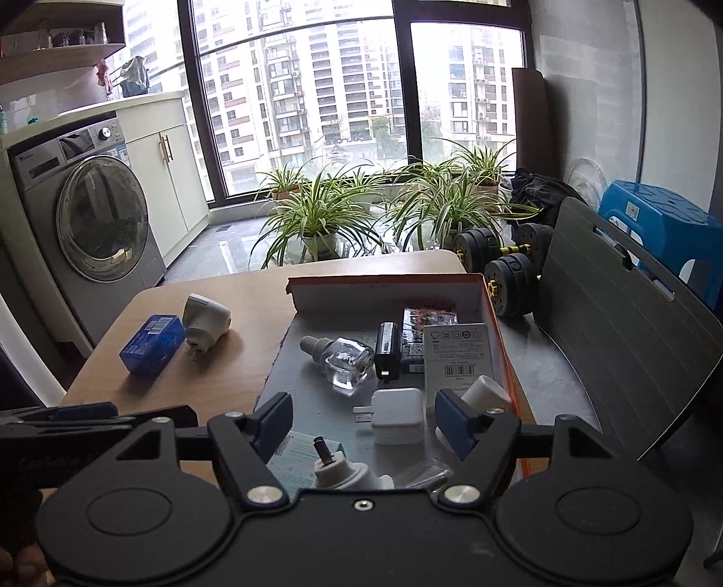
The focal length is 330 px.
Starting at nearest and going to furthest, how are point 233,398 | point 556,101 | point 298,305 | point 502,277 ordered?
1. point 233,398
2. point 298,305
3. point 502,277
4. point 556,101

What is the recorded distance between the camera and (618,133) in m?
0.86

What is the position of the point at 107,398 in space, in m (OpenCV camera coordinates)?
(-0.328, 0.104, 0.332)

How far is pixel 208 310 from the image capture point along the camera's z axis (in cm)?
37.6

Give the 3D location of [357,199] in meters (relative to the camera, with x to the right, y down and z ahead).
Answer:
(-0.029, -0.557, 1.539)

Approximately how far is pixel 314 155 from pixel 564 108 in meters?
1.39

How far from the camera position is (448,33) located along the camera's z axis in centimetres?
129.8

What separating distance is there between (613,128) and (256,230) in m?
1.81

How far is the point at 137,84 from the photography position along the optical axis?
126.5 cm

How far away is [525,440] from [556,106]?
6.027ft

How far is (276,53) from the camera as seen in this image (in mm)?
1393

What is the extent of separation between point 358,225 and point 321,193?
0.711 feet

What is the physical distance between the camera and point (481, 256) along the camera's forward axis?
100.8 centimetres

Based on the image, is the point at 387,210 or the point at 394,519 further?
the point at 387,210

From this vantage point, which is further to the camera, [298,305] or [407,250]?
[407,250]

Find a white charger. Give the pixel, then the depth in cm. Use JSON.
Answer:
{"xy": [400, 413], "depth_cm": 25.3}

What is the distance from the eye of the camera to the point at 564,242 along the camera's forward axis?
74.2 cm

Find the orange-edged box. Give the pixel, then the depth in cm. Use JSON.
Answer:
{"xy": [493, 316], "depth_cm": 30.6}

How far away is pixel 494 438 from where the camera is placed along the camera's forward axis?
0.253ft
